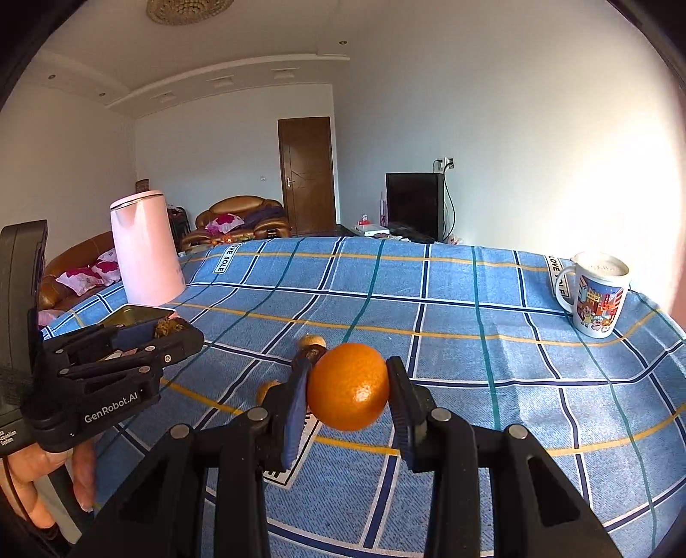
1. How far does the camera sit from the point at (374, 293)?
38.3 centimetres
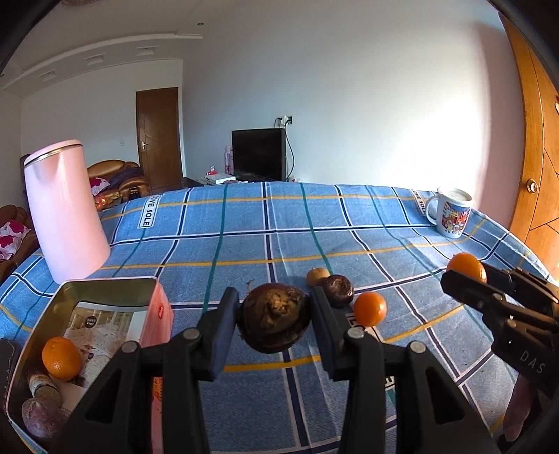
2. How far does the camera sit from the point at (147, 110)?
300.7 centimetres
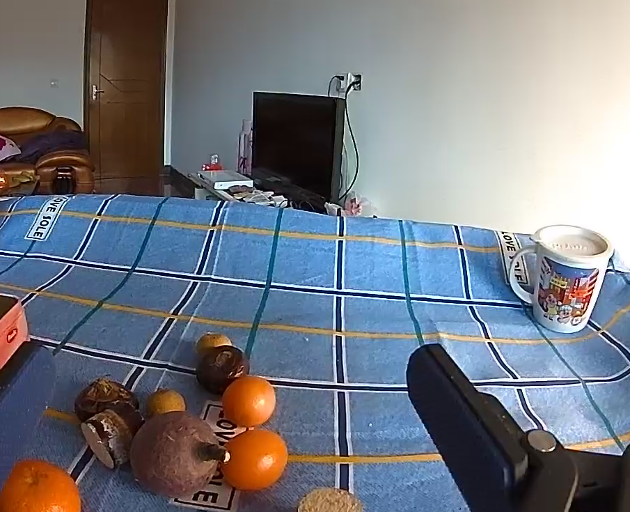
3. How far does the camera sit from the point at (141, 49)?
383.0 centimetres
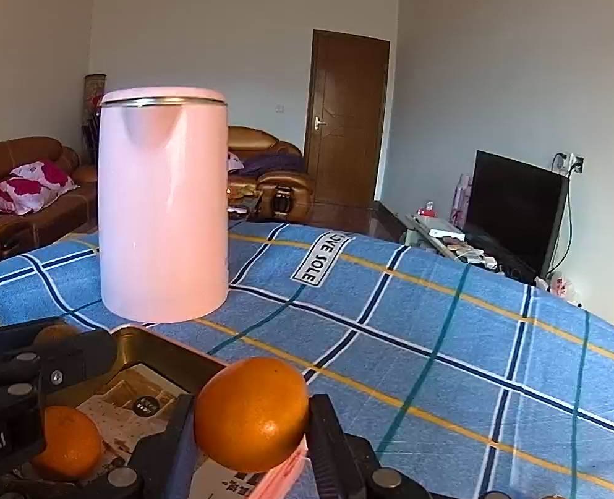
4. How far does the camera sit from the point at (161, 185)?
30.2 centimetres
